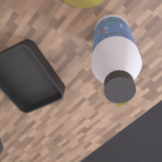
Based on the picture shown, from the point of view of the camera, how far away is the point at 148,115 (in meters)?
1.37

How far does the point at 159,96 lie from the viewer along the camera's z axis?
385 millimetres

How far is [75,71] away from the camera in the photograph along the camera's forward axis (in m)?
0.37

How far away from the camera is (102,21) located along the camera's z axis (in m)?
0.30

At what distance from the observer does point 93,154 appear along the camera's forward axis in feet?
5.39

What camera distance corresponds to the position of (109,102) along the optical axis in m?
0.40

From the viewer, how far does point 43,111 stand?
43.1cm
